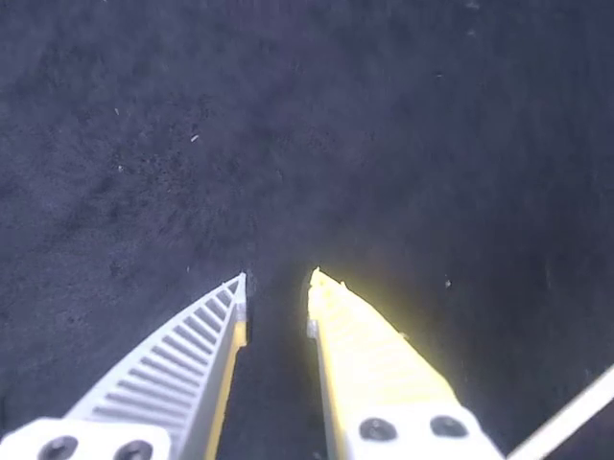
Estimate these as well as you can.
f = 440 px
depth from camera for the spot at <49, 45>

About 14.3 centimetres.

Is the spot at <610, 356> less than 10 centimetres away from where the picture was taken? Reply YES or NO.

NO.

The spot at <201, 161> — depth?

About 14.5 centimetres.

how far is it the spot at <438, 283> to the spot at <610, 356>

About 6.6 centimetres.

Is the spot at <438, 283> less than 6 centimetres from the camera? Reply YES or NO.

NO.

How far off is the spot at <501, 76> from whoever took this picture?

About 15.0 centimetres.

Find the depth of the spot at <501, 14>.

About 15.0 centimetres.

